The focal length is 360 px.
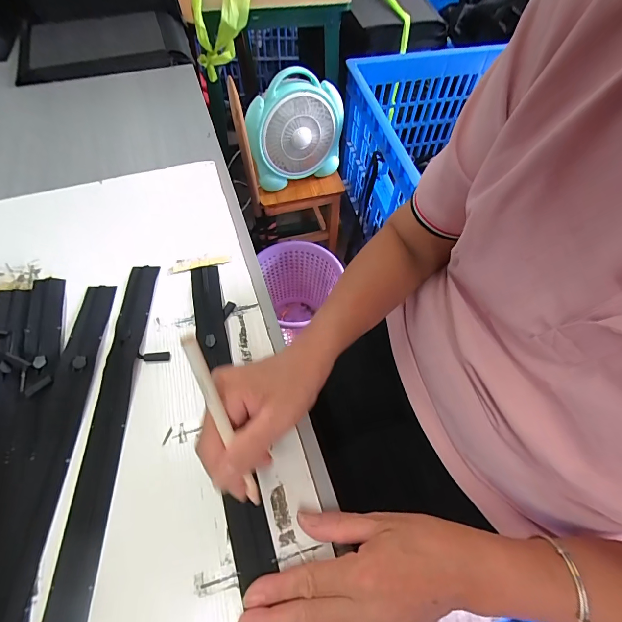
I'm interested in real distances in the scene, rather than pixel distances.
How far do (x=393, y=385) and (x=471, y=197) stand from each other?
0.921 ft

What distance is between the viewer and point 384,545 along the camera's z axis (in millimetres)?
253

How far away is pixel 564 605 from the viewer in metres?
0.252

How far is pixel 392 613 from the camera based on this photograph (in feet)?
0.770

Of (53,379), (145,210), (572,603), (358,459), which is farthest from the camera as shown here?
(145,210)

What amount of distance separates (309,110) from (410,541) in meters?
0.885

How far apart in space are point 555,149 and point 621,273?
3.11 inches

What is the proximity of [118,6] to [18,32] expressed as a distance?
0.602 ft

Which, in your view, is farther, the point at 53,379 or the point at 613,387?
the point at 53,379

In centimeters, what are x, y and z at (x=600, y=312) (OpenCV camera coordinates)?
(17.0, 0.1, 20.9)

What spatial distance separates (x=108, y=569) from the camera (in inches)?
10.35

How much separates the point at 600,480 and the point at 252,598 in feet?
0.824

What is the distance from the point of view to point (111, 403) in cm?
33.0

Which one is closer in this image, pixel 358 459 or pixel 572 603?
pixel 572 603

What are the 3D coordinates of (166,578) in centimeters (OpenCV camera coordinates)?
(-10.7, 19.8, 26.5)

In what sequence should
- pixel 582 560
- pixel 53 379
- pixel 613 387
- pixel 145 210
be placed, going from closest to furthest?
pixel 613 387, pixel 582 560, pixel 53 379, pixel 145 210

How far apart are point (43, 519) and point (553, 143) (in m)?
0.444

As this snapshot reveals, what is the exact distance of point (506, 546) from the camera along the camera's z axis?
0.271 metres

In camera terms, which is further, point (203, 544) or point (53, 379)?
point (53, 379)

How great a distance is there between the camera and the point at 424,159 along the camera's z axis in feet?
3.938

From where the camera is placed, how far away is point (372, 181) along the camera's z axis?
36.14 inches

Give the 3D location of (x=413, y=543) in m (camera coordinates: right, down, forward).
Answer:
(0.073, 0.167, 0.257)

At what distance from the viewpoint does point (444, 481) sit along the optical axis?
432mm
